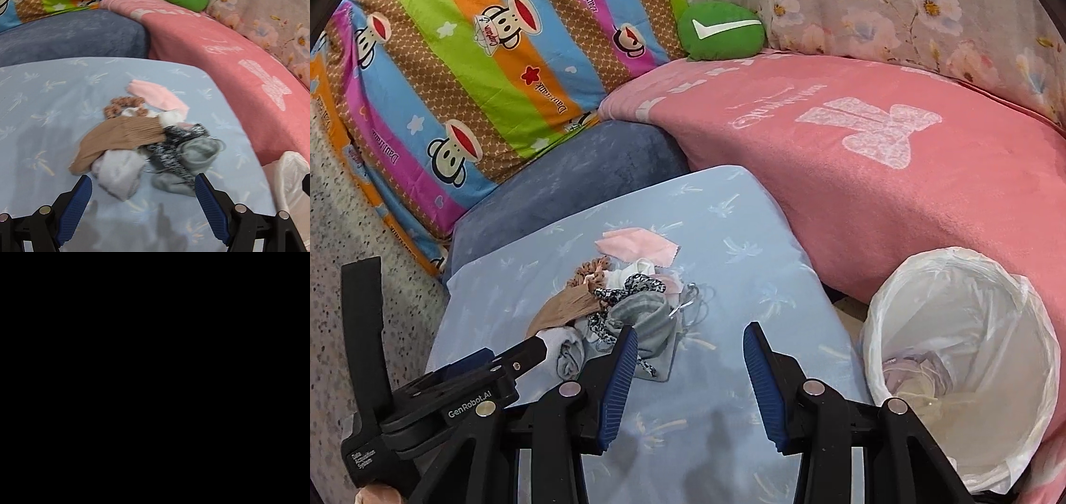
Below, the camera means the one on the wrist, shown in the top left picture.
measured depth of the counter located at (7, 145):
18.2 cm.
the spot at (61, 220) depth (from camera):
6.3 cm.
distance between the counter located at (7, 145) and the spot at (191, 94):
37.7 cm.
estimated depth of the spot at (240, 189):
23.7 cm.
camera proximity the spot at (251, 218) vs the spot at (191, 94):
The spot at (251, 218).
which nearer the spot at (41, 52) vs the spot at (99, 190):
The spot at (99, 190).
